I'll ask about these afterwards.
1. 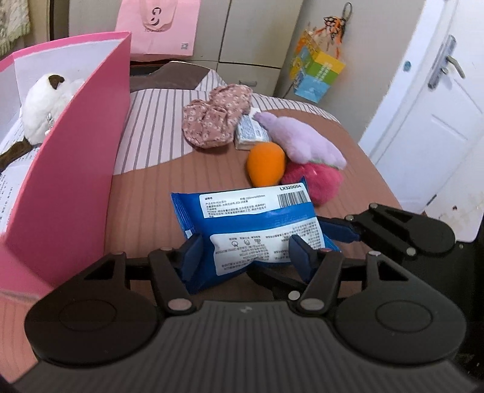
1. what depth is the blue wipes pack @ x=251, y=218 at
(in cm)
15.3 centimetres
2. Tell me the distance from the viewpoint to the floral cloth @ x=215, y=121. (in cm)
22.4 centimetres
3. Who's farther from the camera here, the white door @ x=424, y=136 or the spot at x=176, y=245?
the white door @ x=424, y=136
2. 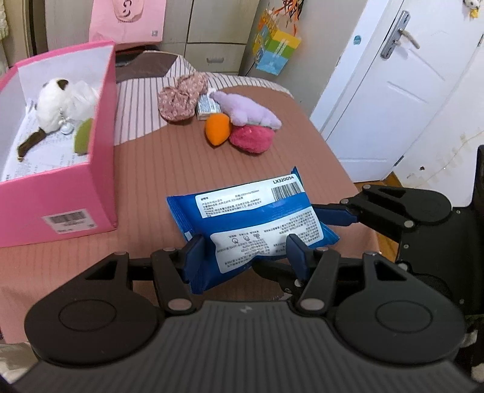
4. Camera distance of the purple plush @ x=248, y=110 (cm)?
31.5 centimetres
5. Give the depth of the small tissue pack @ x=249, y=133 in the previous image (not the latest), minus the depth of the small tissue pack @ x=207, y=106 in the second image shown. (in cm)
-9.2 centimetres
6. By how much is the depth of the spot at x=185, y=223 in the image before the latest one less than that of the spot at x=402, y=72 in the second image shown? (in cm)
51.2 centimetres
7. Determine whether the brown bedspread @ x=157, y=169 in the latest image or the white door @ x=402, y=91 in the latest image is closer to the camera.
the brown bedspread
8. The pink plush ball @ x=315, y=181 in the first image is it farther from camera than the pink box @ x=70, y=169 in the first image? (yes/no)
yes
